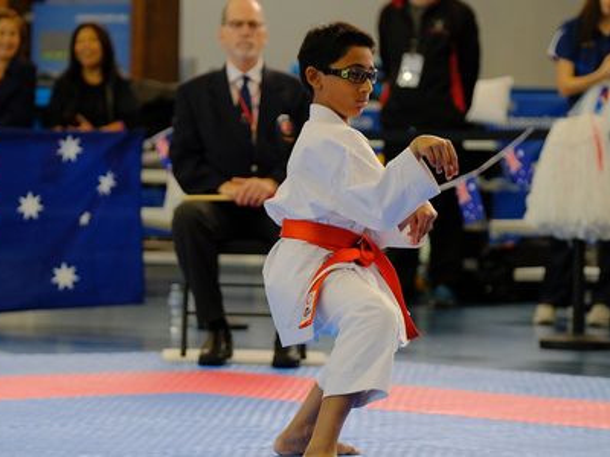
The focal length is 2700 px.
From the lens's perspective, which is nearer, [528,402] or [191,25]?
[528,402]

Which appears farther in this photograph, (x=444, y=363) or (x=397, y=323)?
(x=444, y=363)

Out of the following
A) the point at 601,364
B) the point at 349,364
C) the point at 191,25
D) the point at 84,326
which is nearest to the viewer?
the point at 349,364

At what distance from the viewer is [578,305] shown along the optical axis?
38.1 ft

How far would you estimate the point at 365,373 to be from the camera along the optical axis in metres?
6.27

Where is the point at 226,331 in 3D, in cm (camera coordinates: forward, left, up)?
(1056, 31, -40)

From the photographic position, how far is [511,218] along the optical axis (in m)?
17.1

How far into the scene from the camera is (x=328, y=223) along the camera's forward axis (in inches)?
263

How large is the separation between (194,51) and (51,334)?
32.1 ft

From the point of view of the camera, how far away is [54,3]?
22.5 m

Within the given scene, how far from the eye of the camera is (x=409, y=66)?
14931 millimetres

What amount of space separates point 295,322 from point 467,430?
3.61 ft

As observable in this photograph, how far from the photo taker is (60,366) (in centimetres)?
1013

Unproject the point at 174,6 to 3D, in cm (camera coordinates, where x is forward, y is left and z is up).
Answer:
(2205, 107, 181)

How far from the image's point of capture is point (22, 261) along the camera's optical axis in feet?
42.1

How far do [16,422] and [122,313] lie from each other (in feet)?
21.7

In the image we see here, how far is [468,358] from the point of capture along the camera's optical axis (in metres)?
11.0

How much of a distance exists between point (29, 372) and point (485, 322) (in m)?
4.41

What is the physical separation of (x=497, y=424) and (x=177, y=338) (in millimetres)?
4331

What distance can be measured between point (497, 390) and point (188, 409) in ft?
4.84

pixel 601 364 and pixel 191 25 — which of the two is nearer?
pixel 601 364

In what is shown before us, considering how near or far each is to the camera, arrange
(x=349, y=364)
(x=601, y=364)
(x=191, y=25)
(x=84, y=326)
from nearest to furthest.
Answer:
(x=349, y=364) < (x=601, y=364) < (x=84, y=326) < (x=191, y=25)

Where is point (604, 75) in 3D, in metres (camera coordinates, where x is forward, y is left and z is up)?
(12.78, -1.42, 0.73)
